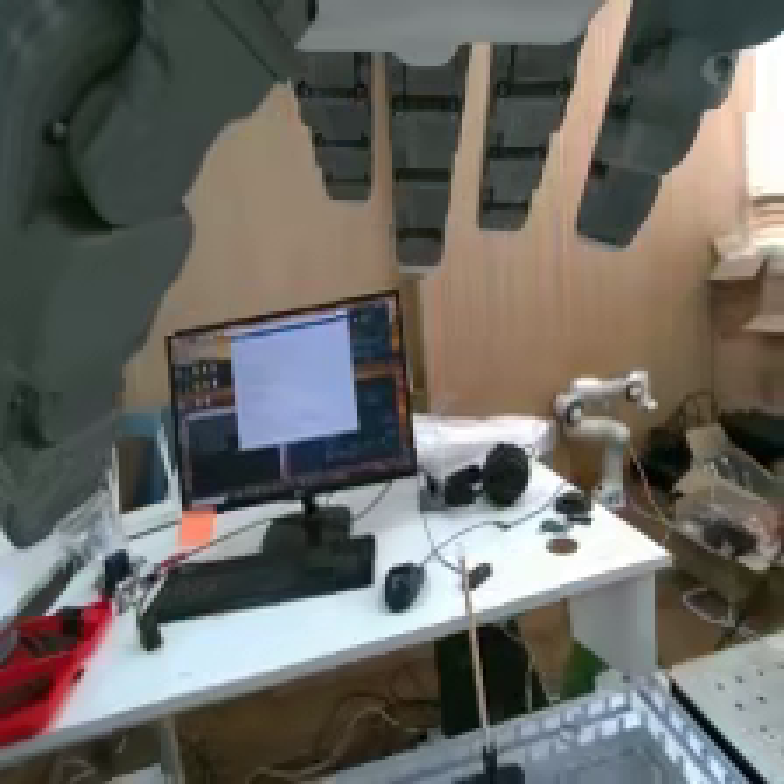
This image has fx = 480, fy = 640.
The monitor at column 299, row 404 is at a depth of 108.8 cm.
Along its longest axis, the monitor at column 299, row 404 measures 52.1 cm.
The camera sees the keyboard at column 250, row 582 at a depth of 93.3 cm.
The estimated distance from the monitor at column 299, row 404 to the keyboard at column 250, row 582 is 30.9 cm.
